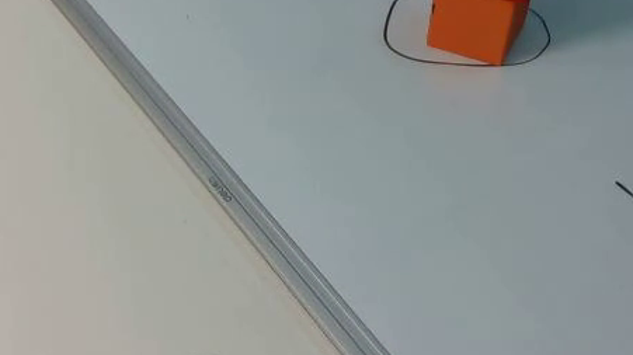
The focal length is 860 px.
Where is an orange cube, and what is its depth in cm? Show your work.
Pixel: (472, 25)
Edges: (432, 6), (514, 40)
Apparent span = √((514 - 432)² + (40 - 6)²) = 89 px
True span ≈ 5.5 cm
Distance = focal length × true span / apparent span = 860 × 5.5 / 89 = 53.1 cm
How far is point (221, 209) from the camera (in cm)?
49.3
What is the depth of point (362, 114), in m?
0.532
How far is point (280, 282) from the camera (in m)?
0.460
